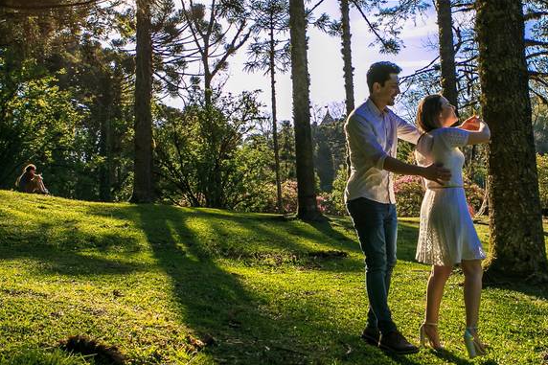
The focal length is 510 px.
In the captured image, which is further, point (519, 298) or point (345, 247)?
point (345, 247)

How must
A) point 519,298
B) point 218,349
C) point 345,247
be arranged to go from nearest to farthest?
point 218,349 < point 519,298 < point 345,247

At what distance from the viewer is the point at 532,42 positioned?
11.6 m

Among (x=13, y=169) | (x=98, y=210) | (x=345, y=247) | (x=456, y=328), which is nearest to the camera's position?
(x=456, y=328)

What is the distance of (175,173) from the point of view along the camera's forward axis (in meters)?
20.0

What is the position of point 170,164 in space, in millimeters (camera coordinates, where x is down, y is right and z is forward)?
(-687, -3851, 20018)

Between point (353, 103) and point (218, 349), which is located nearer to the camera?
point (218, 349)

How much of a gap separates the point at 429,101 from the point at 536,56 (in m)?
10.6

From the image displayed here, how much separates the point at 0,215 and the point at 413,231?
876 cm

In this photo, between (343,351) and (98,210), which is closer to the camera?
(343,351)

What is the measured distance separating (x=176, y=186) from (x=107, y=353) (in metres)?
17.6

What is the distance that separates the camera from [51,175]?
25974mm

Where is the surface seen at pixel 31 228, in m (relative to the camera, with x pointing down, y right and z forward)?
(0.74, -3.87, 8.82)

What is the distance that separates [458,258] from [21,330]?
2.72m

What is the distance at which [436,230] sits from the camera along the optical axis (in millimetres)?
3418

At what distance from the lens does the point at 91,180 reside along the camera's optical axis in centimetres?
3030

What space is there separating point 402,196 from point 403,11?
38.8 ft

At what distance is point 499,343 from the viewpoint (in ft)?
12.6

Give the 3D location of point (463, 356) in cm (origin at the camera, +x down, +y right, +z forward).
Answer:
(124, 134, 351)

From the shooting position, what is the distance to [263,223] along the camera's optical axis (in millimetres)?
11704

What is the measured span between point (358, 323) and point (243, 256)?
14.5 feet

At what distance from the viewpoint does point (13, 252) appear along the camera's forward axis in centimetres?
716

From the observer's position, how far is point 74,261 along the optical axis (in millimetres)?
6832
